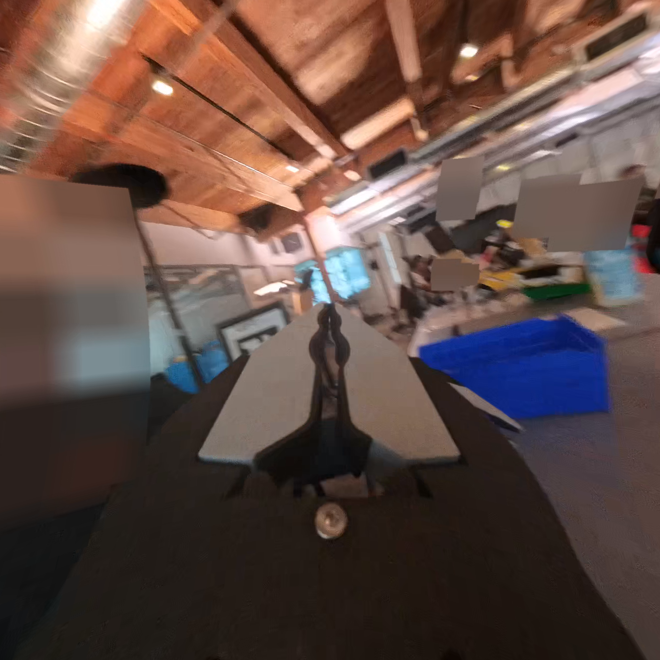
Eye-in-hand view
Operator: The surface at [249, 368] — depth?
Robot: It's 3.5 inches away.
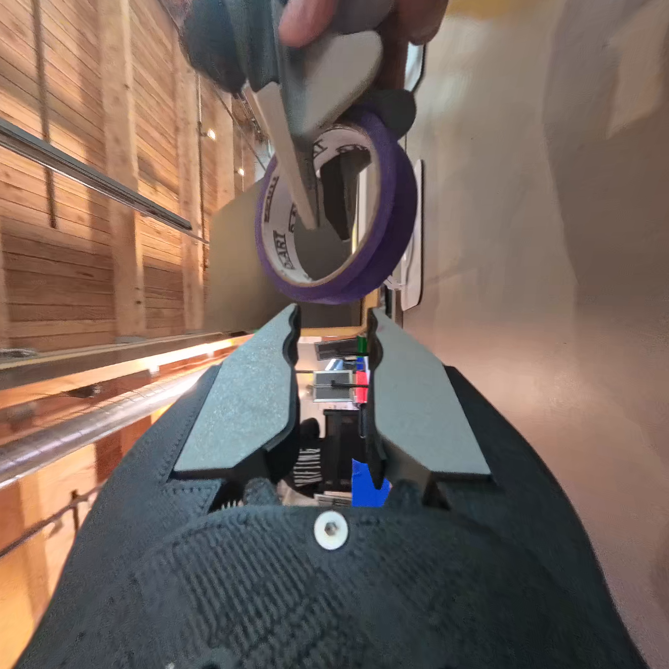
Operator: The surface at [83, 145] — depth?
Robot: It's 106.1 inches away.
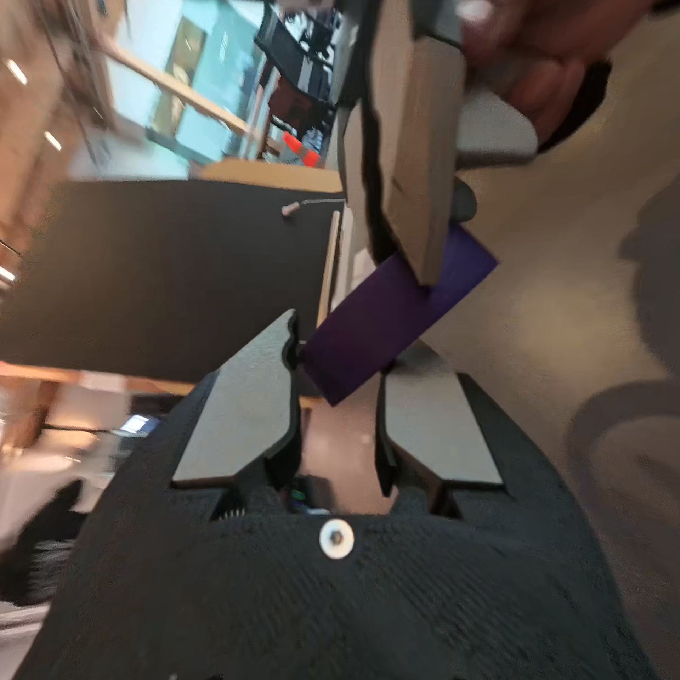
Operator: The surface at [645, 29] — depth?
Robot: It's 8.6 inches away.
